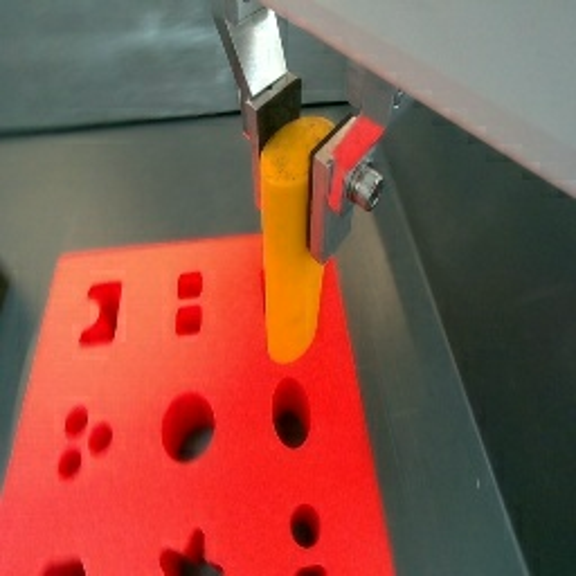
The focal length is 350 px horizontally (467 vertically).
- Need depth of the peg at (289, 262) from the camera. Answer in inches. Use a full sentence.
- The estimated depth of the peg at (289, 262) from the camera is 5.9in.
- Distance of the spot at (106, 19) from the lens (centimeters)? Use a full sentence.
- From the lens, the spot at (106, 19) is about 42.4cm away.
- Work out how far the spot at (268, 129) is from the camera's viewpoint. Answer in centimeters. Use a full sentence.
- Relative to the camera, the spot at (268, 129) sits at a depth of 13.4cm.
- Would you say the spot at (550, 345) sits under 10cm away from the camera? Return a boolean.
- False
